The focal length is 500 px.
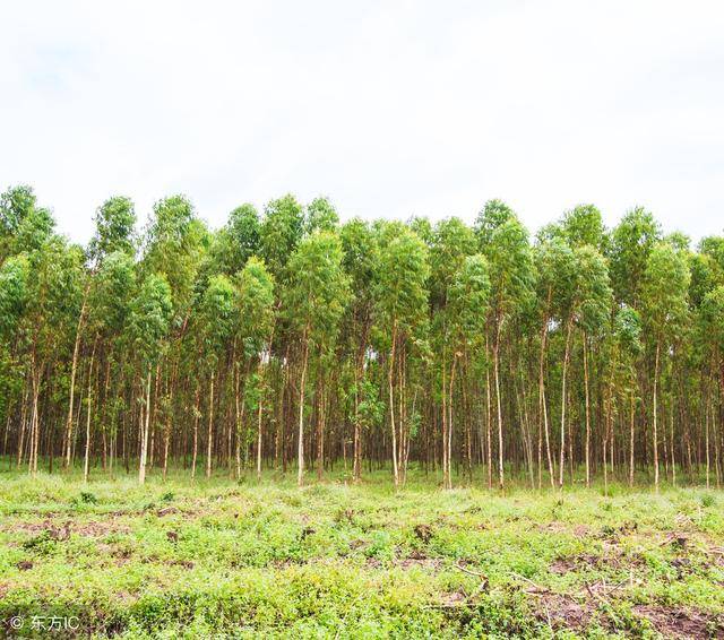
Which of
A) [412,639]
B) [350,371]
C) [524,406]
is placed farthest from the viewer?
[350,371]

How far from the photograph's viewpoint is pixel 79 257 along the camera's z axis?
78.1 ft

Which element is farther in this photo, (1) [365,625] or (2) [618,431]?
(2) [618,431]

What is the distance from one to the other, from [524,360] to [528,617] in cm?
2493

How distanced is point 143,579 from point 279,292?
18.5m

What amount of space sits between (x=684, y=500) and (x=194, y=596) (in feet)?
59.2

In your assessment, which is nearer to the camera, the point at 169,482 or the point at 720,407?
the point at 169,482

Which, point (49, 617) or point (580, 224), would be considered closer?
point (49, 617)

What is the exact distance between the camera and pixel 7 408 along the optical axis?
1335 inches

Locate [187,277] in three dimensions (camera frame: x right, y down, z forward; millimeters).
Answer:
(-8627, -2094, 24812)

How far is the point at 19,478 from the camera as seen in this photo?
791 inches

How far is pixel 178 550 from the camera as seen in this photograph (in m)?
10.3

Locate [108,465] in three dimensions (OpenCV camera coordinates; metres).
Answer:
(-16.94, 9.70, 33.53)

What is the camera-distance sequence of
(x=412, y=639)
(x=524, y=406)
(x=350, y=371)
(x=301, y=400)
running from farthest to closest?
(x=350, y=371) → (x=524, y=406) → (x=301, y=400) → (x=412, y=639)

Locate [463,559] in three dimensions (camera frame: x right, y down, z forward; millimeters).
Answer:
(2060, 4867, 10227)

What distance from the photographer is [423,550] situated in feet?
36.2

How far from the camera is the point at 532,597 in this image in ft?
25.2

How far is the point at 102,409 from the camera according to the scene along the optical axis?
98.3ft

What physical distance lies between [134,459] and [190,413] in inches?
216

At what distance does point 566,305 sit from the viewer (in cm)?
2420

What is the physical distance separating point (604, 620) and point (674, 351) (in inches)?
1004

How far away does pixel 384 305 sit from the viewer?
2319cm

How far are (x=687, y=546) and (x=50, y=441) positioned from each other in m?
31.2
